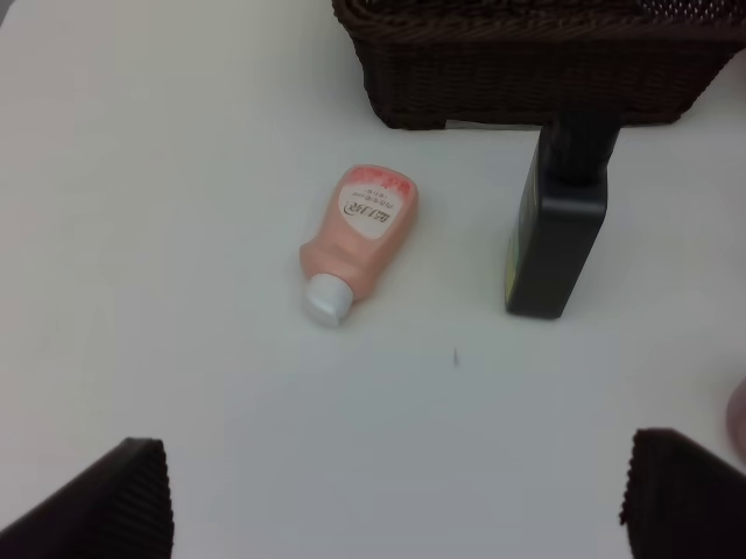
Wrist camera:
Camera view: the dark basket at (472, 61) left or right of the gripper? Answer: right
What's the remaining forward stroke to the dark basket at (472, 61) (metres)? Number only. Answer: 0.385
